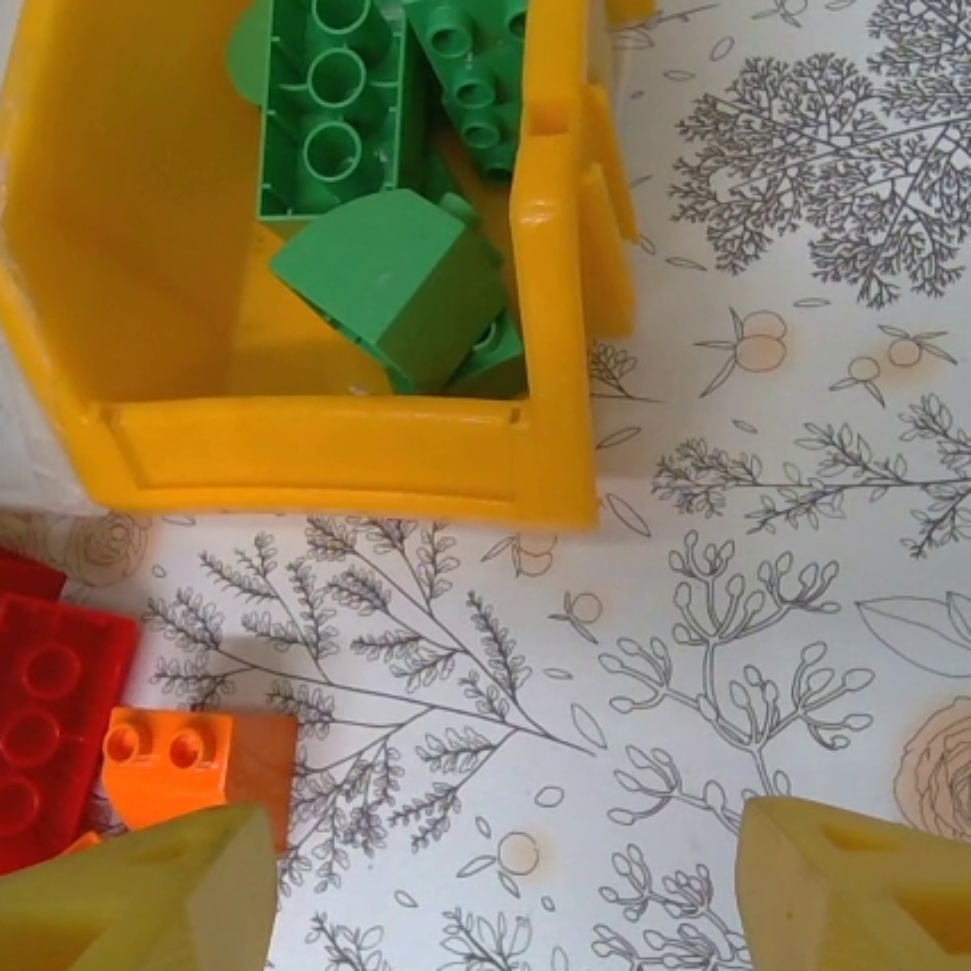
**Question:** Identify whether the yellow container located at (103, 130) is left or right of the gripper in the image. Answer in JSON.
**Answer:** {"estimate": "left"}

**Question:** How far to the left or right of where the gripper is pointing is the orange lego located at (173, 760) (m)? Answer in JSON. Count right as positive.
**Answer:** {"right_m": -0.068}

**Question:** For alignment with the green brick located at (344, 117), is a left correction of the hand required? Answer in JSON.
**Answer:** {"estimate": true}

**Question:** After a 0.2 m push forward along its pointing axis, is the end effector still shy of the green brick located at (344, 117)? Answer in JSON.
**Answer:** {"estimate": false}

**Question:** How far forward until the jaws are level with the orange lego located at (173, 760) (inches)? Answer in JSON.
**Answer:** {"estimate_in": 3.0}

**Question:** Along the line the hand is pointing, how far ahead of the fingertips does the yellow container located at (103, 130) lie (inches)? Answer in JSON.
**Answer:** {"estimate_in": 5.5}

